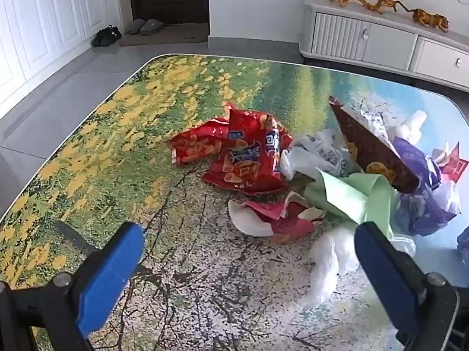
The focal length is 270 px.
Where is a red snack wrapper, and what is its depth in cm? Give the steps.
Location: (246, 167)
Endpoints: (241, 191), (261, 111)
Size in pixels = √((261 − 241)² + (191 − 111)²) = 82 px
Real size ≈ 7.1 cm
Depth = focal length × real size ÷ size in pixels = 270 × 7.1 ÷ 82 = 23.4 cm
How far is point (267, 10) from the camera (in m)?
1.478
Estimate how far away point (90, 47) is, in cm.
190.3
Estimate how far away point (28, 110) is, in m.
1.248
